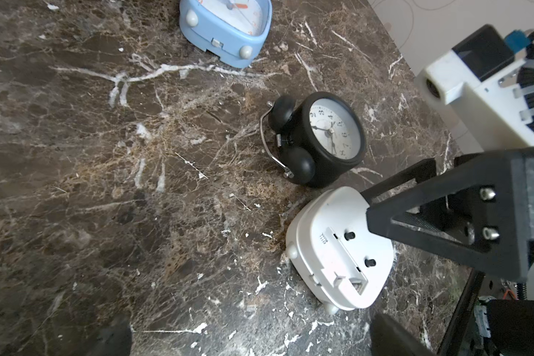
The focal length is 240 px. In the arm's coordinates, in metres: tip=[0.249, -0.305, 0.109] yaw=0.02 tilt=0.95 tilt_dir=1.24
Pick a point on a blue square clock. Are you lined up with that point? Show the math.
Blue square clock: pixel (226, 16)
Going straight down, the gripper lands at: (191, 314)
Gap right in the picture ~ 0.001 m
Gap up in the picture ~ 0.250 m
Picture right, in the arm's axes = (cos(yaw), sin(yaw)) = (cos(0.02), sin(0.02)) = (1.000, 0.020)
Picture up, in the arm's axes = (-sin(yaw), cos(yaw)) = (-0.020, 1.000)
Move = gap right * picture right + gap up * picture up = 0.001 * (1.000, 0.020) + 0.250 * (-0.020, 1.000) = (-0.004, 0.250) m
New position = tip + move = (0.249, -0.305) + (-0.004, 0.250) = (0.245, -0.055) m
Length of the move = sqrt((-0.004)**2 + 0.250**2) = 0.250 m
Lined up (within 0.02 m)? 0.250 >= 0.02, so no
